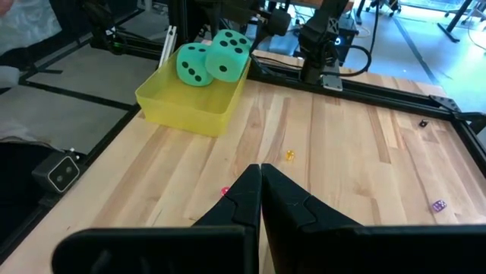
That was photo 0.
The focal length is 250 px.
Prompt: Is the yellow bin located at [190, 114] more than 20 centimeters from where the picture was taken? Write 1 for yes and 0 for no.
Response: 1

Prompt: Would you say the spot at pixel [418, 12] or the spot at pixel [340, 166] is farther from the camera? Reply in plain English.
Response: I think the spot at pixel [418, 12].

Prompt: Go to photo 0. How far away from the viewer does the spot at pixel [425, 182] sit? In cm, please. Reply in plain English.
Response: About 46.6 centimeters.

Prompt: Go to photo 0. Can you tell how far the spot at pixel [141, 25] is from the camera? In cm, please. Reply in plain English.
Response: Looks like 306.2 centimeters.

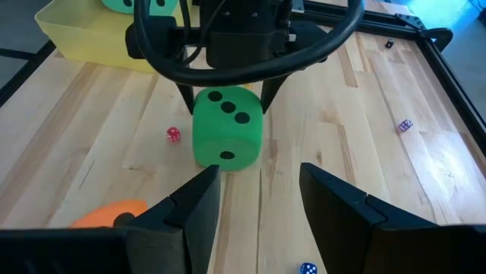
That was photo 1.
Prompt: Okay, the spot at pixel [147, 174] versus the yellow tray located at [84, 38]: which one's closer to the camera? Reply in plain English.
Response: The spot at pixel [147, 174], I think.

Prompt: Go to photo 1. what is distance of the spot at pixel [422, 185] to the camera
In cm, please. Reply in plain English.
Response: The camera is 34.1 centimeters from the spot at pixel [422, 185].

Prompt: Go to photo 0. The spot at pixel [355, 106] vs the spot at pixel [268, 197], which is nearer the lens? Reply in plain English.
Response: The spot at pixel [268, 197] sits closer.

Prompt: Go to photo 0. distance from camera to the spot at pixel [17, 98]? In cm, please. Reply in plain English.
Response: The camera is 189.1 centimeters from the spot at pixel [17, 98].

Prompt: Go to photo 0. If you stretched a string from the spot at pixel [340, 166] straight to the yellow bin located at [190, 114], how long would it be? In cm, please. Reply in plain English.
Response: It comes to 30.6 centimeters.

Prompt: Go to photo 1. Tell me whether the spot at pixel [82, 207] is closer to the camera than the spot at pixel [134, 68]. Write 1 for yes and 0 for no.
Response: 1

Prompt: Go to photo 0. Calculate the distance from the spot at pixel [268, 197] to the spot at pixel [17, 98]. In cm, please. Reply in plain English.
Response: It's about 252.9 centimeters.

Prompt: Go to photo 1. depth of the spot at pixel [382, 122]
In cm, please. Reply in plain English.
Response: Looks like 40.5 centimeters.

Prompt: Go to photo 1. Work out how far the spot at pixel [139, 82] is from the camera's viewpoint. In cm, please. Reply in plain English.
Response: Looks like 39.4 centimeters.

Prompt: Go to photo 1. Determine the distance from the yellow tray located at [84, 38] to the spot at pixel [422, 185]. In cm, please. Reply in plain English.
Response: Looks like 53.1 centimeters.

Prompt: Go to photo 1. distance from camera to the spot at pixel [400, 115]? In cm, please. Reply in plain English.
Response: Somewhere near 42.1 centimeters.

